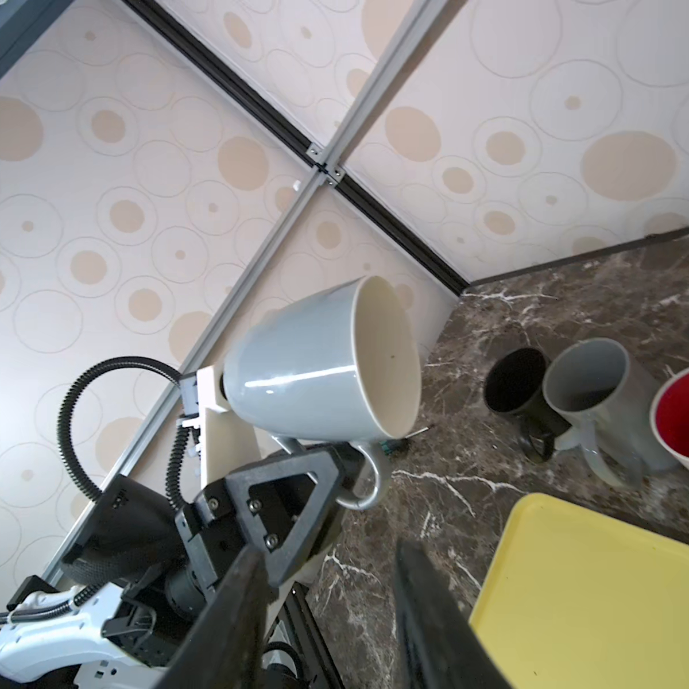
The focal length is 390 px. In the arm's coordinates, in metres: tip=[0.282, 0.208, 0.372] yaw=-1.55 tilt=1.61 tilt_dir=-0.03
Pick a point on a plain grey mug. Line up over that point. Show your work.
Plain grey mug: pixel (322, 371)
Spot straight below the gripper: right of the picture
Error right in the picture ≈ -0.004 m
Error up in the picture ≈ 0.099 m
Picture right, in the arm's axes = (cos(yaw), sin(yaw)) = (cos(-1.55), sin(-1.55)) = (0.021, -1.000)
Picture up, in the arm's axes = (-sin(yaw), cos(yaw)) = (1.000, 0.021)
Move = error right × picture right + error up × picture up = -0.004 × (0.021, -1.000) + 0.099 × (1.000, 0.021) = (0.099, 0.006) m
New position = tip + move = (0.282, 0.208) + (0.099, 0.006) = (0.381, 0.214) m
Distance to move = √(0.099² + 0.006²) = 0.099 m
Lined up before the move (within 0.02 m)? 0.099 ≥ 0.02, so no
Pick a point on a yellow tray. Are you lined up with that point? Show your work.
Yellow tray: pixel (605, 606)
Spot straight below the gripper: right of the picture
Error right in the picture ≈ -0.046 m
Error up in the picture ≈ 0.163 m
Picture right, in the arm's axes = (cos(yaw), sin(yaw)) = (cos(-1.55), sin(-1.55)) = (0.021, -1.000)
Picture up, in the arm's axes = (-sin(yaw), cos(yaw)) = (1.000, 0.021)
Move = error right × picture right + error up × picture up = -0.046 × (0.021, -1.000) + 0.163 × (1.000, 0.021) = (0.162, 0.049) m
New position = tip + move = (0.282, 0.208) + (0.162, 0.049) = (0.444, 0.257) m
Distance to move = √(0.162² + 0.049²) = 0.169 m
Lined up (within 0.02 m)? 0.169 ≥ 0.02, so no
